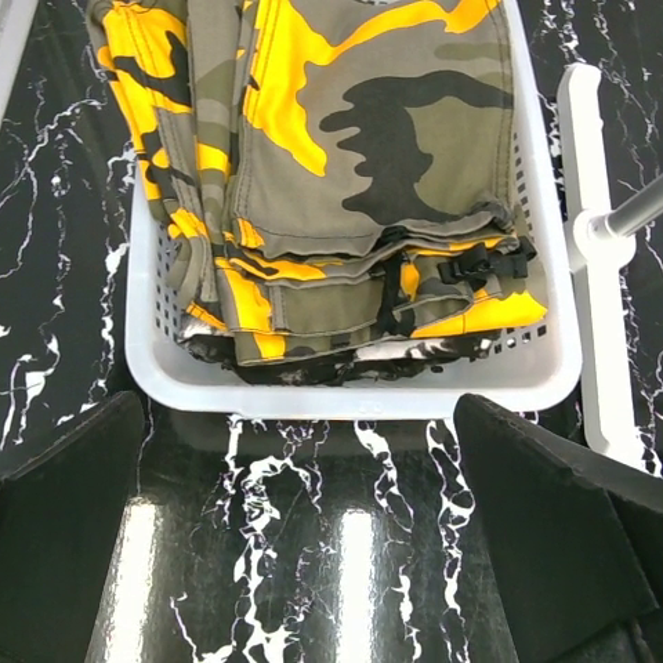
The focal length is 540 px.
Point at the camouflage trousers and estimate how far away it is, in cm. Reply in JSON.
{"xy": [325, 141], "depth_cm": 35.0}
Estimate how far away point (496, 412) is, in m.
0.124
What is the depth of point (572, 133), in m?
0.485
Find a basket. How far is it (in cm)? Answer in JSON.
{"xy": [531, 372], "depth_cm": 33.1}
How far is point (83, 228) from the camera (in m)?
0.419
